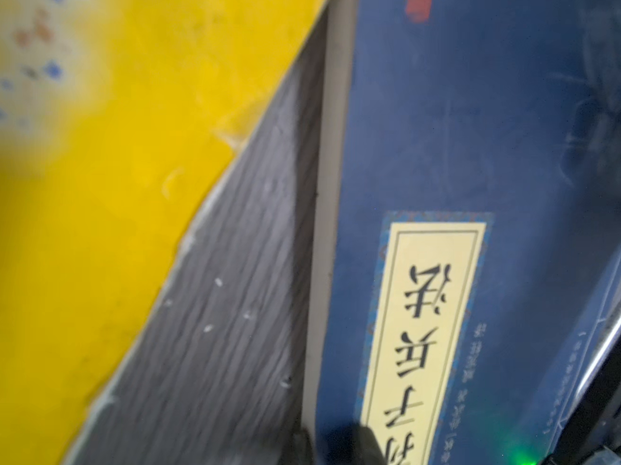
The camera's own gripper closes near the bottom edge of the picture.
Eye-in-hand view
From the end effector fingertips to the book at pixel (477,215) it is 75 millimeters.
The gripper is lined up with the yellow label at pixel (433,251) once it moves 27 millimeters to the right and 55 millimeters up.
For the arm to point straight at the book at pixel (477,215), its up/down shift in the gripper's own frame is 62 millimeters up.
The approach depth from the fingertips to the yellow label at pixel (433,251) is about 11 millimeters.
